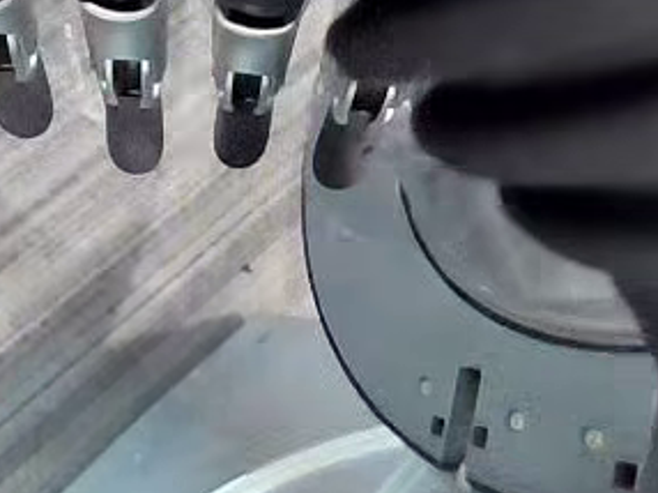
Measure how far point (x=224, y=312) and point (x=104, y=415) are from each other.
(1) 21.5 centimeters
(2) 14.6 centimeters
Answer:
2
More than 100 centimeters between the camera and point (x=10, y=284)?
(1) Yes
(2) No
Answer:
2
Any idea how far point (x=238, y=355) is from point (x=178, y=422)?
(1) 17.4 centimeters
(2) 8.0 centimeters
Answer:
2
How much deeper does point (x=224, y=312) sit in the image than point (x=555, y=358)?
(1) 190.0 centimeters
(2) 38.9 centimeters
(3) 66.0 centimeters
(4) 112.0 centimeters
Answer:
2
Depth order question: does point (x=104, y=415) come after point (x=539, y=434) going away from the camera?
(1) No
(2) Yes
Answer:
2
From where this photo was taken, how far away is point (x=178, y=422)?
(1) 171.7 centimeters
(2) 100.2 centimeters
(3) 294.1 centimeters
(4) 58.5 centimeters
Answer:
4
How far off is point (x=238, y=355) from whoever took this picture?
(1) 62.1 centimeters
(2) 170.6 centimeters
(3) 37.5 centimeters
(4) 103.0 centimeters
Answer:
1
